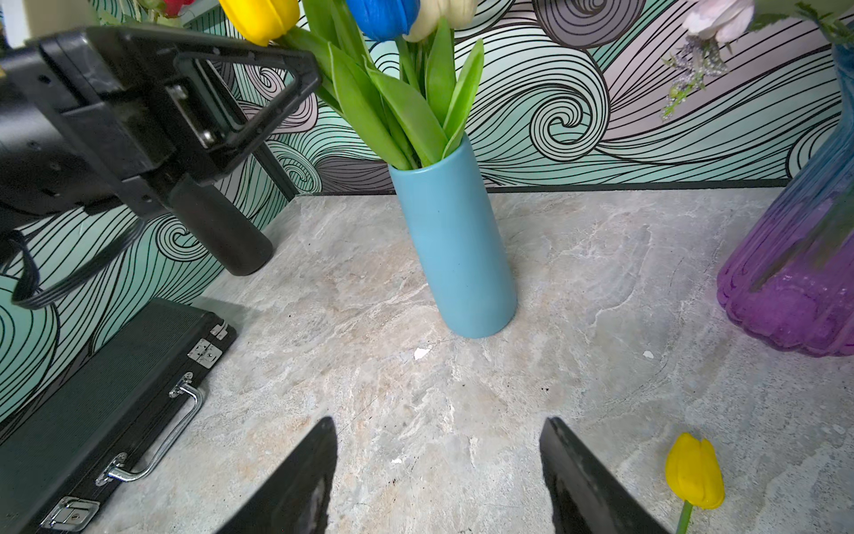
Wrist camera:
(1) is the purple vase at 787,275 left or right of the blue vase at 443,197 in this picture?
[A] left [B] right
Solution: B
(2) Taking the yellow tulip bud at 692,470 as the fixed target, in which direction, right or left, must the blue vase at 443,197 travel within the frame?
[A] left [B] right
Solution: B
(3) Would the fingertips stop short of the blue vase at 443,197 with the gripper advancing 43 cm?
[A] Yes [B] No
Solution: B
(4) Down or up in the picture: which way must the blue vase at 443,197 go to end up at the yellow tulip bud at 692,470?
[A] up [B] down
Solution: B
(5) Moving the purple vase at 787,275 toward the yellow tulip bud at 692,470: up or down, as seen in the picture?
[A] down [B] up
Solution: A
